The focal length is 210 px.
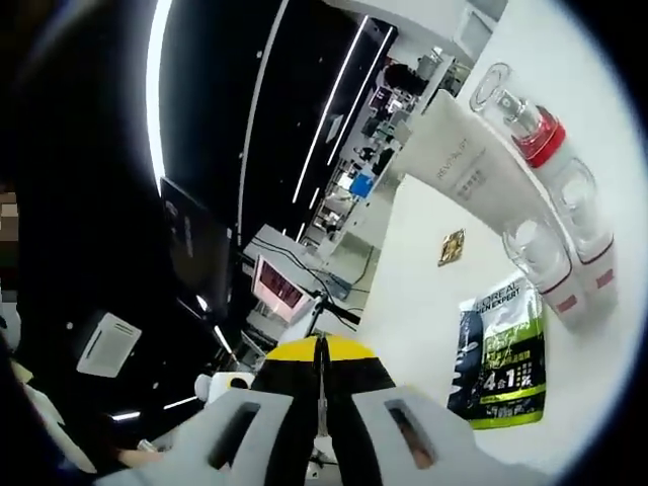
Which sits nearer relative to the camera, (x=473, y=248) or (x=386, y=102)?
(x=473, y=248)

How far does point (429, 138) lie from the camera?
9.9cm

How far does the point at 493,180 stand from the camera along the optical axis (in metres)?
0.091

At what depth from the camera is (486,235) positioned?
9.76 inches

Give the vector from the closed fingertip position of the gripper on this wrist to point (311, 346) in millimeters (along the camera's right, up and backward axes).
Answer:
(-16, 5, 32)

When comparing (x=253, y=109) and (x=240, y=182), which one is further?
(x=240, y=182)

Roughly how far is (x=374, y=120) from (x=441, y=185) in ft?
17.981

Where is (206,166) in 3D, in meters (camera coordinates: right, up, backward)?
(-1.551, 1.035, -2.445)

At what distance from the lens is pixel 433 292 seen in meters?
0.324

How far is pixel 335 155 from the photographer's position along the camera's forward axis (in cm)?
548.5

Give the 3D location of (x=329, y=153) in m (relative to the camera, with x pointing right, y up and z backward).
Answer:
(0.214, 2.411, -5.374)

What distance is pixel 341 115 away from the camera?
16.159 feet

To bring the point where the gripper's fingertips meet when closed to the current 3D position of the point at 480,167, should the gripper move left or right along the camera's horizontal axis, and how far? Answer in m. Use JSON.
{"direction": "right", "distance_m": 0.079}

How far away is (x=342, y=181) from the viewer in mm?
5601

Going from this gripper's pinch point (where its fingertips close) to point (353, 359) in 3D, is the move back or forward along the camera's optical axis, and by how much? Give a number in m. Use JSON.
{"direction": "back", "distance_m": 0.048}

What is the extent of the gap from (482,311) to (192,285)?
110.0 cm

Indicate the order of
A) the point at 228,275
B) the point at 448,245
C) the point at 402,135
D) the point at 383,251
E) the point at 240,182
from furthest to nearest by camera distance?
the point at 240,182 → the point at 402,135 → the point at 383,251 → the point at 228,275 → the point at 448,245

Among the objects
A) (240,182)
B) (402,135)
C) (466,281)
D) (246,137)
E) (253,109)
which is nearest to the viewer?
(466,281)

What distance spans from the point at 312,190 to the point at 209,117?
13.258ft

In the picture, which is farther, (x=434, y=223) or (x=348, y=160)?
(x=348, y=160)

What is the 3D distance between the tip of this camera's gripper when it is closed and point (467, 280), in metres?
0.231

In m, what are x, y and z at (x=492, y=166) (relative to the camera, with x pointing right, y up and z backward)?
(0.097, 0.044, -0.087)

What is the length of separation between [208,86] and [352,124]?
13.738ft

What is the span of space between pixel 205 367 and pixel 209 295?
4.808 meters

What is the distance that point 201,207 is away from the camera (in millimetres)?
531

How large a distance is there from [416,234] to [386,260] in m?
0.170

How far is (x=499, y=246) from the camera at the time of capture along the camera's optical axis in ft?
0.688
